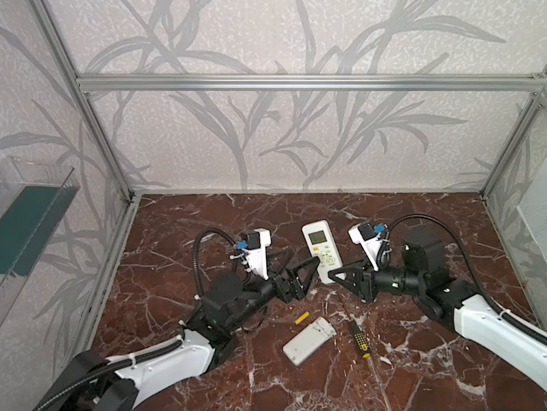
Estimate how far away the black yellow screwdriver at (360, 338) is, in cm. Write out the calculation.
Edges: (352, 319), (369, 358)
True size ≈ 9.9 cm
Size in the image = √((369 - 352)² + (358 - 319)²) = 43 px
Focal length ≈ 380 px
Depth = focal length · true size / size in the image = 380 · 9.9 / 43 = 87.5 cm
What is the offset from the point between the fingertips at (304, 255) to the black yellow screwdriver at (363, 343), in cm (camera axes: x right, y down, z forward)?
14.4, 21.9, 12.0
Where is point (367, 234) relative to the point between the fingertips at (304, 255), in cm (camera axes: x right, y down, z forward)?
11.7, -4.5, -6.1
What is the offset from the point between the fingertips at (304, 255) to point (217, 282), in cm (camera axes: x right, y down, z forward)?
-15.0, 3.5, -14.2
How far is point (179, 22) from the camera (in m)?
0.882
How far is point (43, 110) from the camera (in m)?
0.881
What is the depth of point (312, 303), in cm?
99.4
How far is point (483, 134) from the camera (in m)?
1.135
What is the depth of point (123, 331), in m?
0.943
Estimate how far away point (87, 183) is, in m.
1.069
